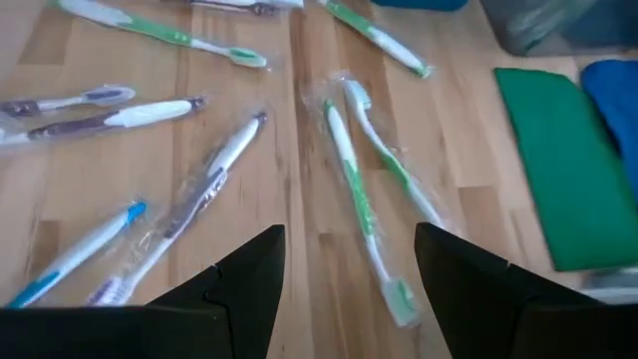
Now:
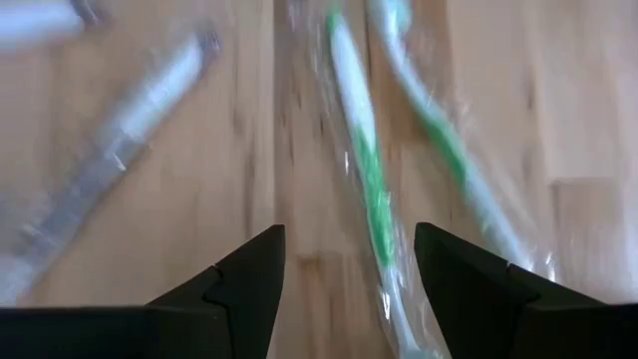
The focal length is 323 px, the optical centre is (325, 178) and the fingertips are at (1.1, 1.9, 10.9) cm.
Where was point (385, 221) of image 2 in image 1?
[366, 212]
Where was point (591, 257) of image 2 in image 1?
[485, 230]
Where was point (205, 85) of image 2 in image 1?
[259, 141]
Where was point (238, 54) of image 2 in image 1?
[276, 124]
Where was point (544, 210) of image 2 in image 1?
[455, 203]
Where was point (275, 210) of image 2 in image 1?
[303, 209]
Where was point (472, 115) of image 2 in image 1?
[409, 152]
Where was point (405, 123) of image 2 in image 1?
[372, 159]
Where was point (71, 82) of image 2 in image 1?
[184, 140]
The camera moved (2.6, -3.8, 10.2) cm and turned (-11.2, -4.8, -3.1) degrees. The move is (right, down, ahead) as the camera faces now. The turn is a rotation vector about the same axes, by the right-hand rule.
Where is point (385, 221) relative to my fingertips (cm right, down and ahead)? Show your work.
In image 1: (366, 212)
Lens distortion: small
Corrected for the turn = (366, 212) rotated by (11.2, 4.8, 3.1) degrees = (394, 152)
Shift in y = 152 - 221 = -69 px
Pixels from centre = 152 - 178 = -26 px
Depth = (focal length · move down - pixels from centre · move ahead) / shift = (323 · (-3.8) - (-26) · 10.2) / (-69) = (-1227.4 - (-265.2)) / (-69) = -962.2 / (-69) = 13.9 cm
Right of the camera = (x - centre x) · depth / focal length = (385 - 325) · 13.9 / 323 = 2.6 cm
Down from the camera = (y - centre y) · depth / focal length = (221 - 178) · 13.9 / 323 = 1.9 cm
From the fingertips = (right, down, depth) - fingertips = (2.6, 1.9, 13.9) - (1.1, 1.9, 10.9) = (1.5, 0.0, 3.0) cm
Between the fingers? no
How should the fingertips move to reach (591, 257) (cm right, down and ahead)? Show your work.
In image 1: (485, 230)
Lens distortion: small
Corrected for the turn = (485, 230) rotated by (11.2, 4.8, 3.1) degrees = (516, 177)
Shift in y = 177 - 257 = -80 px
Pixels from centre = 177 - 178 = -1 px
Depth = (focal length · move down - pixels from centre · move ahead) / shift = (323 · (-3.8) - (-1) · 10.2) / (-80) = (-1227.4 - (-10.2)) / (-80) = -1217.2 / (-80) = 15.2 cm
Right of the camera ≈ 12.7 cm
Down from the camera ≈ 3.8 cm
From the fingertips = (right, down, depth) - fingertips = (12.7, 3.8, 15.2) - (1.1, 1.9, 10.9) = (11.6, 1.9, 4.3) cm
Between the fingers? no
